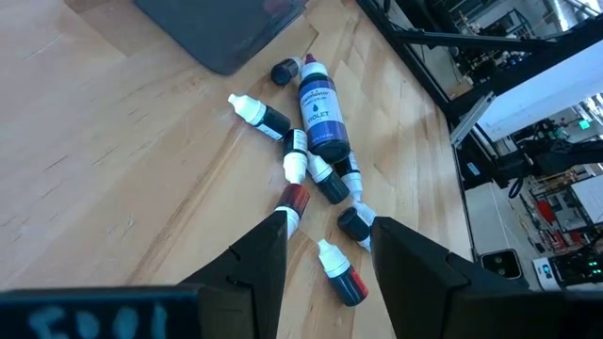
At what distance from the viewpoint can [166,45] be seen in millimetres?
196

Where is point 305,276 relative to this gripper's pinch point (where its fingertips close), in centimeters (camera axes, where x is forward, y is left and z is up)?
(8.7, 0.9, -4.8)

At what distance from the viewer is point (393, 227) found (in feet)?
0.301

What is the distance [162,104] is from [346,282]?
0.521 ft

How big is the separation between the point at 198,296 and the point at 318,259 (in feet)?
0.602

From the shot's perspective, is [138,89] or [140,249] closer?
[140,249]

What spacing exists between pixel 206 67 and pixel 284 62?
0.252ft

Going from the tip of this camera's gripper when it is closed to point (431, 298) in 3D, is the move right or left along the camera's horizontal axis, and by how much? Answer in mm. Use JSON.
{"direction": "right", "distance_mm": 18}

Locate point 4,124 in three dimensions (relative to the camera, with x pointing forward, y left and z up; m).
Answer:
(0.119, 0.118, 0.019)

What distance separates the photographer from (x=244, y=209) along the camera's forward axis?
0.185 meters

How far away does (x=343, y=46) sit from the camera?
1.388 feet

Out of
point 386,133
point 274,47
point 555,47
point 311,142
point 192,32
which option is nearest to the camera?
point 192,32

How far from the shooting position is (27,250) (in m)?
0.108

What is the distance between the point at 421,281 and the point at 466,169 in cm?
78.1

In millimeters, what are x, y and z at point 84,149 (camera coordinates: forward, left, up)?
(136, 99, 10)

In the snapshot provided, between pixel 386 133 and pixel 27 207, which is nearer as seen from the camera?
pixel 27 207

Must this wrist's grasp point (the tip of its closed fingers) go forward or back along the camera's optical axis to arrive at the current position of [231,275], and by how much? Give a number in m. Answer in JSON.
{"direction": "back", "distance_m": 0.048}

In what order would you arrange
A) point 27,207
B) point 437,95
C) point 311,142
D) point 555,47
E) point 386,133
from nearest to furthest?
point 27,207, point 311,142, point 386,133, point 555,47, point 437,95

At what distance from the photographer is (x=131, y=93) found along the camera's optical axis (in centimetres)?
16.4

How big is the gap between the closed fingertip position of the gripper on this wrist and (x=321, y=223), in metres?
0.122

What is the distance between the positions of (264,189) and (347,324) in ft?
0.348

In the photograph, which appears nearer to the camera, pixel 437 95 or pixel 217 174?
pixel 217 174

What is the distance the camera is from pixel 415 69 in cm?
63.5

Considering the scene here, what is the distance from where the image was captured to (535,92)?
10.411 feet

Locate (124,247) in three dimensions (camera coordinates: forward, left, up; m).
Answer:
(0.131, 0.077, -0.032)

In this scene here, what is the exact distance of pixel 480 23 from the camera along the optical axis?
4654 mm

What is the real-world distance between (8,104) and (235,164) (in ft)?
0.352
